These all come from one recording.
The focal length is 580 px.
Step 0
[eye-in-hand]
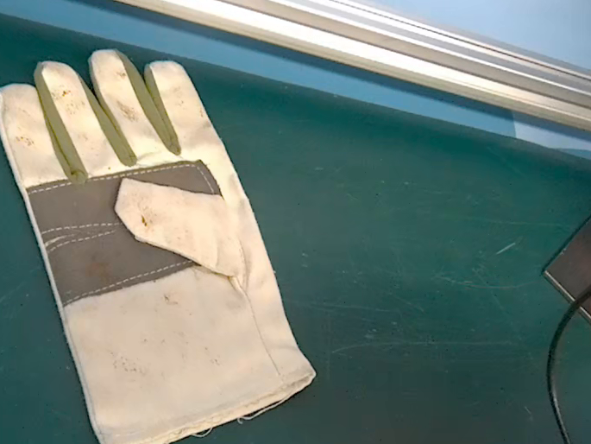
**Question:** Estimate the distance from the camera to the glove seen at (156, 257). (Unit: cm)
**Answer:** About 34.0 cm.

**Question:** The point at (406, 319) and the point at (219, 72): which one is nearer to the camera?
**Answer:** The point at (406, 319).

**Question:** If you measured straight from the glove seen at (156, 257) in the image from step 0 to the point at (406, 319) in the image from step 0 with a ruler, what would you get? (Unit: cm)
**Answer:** About 16.5 cm.

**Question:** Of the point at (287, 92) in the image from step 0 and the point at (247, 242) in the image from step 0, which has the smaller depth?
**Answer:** The point at (247, 242) in the image from step 0.

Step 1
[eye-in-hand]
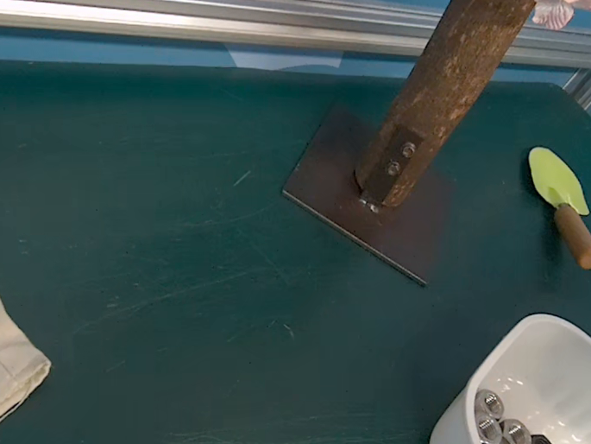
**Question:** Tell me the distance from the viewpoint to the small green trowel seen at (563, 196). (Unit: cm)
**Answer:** About 60.8 cm.

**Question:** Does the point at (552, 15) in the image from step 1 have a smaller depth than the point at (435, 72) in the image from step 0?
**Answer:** Yes.

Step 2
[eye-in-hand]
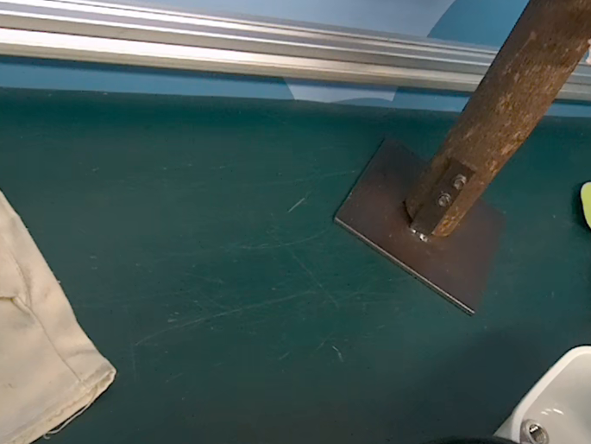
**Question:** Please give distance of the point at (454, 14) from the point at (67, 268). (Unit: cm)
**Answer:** About 40.4 cm.

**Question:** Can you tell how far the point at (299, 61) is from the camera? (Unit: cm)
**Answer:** About 47.8 cm.

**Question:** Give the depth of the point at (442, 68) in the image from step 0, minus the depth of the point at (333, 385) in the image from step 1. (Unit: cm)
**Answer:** 6.1 cm.

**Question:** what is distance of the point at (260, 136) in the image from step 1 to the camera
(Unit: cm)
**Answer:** About 48.7 cm.

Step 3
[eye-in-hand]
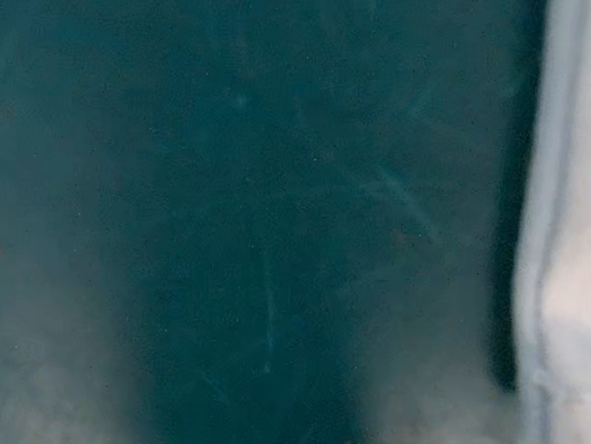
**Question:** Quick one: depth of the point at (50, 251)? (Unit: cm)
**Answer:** About 7.1 cm.

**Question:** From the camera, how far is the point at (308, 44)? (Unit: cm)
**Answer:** About 6.6 cm.

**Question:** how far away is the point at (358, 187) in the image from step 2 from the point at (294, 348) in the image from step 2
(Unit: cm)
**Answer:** About 16.9 cm.

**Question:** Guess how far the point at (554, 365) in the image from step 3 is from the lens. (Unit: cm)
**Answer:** About 7.1 cm.

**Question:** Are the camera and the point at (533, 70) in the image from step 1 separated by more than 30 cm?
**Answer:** Yes.

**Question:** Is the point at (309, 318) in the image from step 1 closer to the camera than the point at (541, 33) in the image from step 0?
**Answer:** Yes.

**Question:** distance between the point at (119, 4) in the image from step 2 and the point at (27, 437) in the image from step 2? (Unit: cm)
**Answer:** About 27.3 cm.

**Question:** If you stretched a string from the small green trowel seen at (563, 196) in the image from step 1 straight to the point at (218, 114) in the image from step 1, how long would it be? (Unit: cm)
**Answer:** About 36.5 cm.

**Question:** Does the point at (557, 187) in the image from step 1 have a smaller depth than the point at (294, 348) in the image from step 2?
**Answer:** No.

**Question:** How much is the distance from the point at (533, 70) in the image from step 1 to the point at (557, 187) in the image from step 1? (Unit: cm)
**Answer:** About 17.9 cm.

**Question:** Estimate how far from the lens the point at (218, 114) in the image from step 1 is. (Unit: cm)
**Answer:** About 48.3 cm.

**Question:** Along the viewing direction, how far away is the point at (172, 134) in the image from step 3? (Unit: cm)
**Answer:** About 6.8 cm.

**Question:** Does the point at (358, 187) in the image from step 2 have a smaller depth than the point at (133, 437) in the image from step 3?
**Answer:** No.

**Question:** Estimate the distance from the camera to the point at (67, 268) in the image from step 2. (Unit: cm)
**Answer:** About 36.8 cm.

